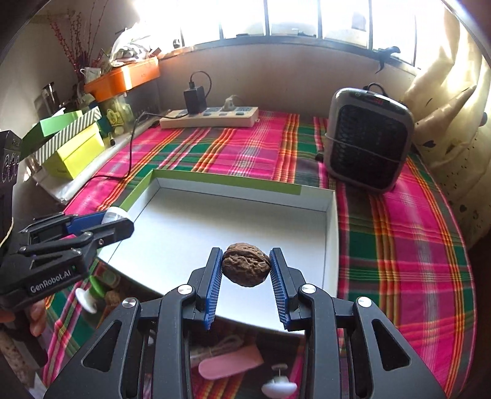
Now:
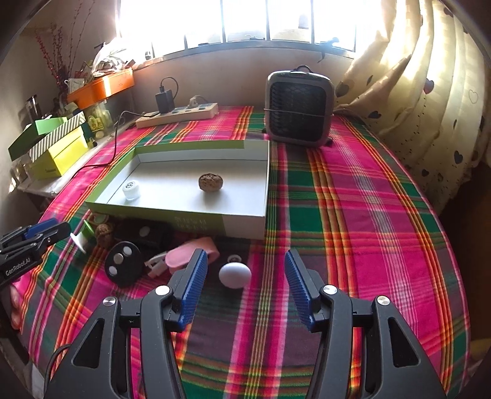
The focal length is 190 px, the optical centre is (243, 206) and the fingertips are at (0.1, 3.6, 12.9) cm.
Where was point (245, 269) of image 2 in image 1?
[291, 388]
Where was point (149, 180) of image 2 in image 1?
[170, 219]
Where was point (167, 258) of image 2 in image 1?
[200, 367]
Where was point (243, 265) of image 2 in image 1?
[289, 383]
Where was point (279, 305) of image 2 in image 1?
out of view
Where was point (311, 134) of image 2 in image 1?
[379, 180]
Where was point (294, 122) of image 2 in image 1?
[361, 161]
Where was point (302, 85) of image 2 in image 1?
[380, 115]
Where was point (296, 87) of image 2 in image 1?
[372, 117]
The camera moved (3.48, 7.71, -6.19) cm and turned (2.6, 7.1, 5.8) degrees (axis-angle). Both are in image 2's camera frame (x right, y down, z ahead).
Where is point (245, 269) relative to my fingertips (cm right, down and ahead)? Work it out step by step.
Same point in image 1: (291, 388)
Lens distortion: too large to triangulate
Depth by eye: about 14.2 cm
Right of the camera: about 0.1 cm
Down from the camera: about 4.9 cm
Offset = (right, down, depth) - fingertips = (0.1, 4.9, 14.2) - (0.1, 3.6, 12.9) = (0.0, 1.3, 1.3) cm
If I closed now, would that point be between the fingertips? maybe
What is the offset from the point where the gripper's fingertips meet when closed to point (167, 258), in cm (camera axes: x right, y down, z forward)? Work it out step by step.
Same point in image 1: (200, 367)
Lens distortion: too large to triangulate
Depth by eye: about 14.8 cm
Right of the camera: about -6.6 cm
Down from the camera: about 4.5 cm
Offset = (right, down, depth) - fingertips = (-6.6, 4.5, 14.8) - (0.1, 3.6, 12.9) = (-6.7, 0.9, 1.9) cm
If I closed now, would that point be between the fingertips? no
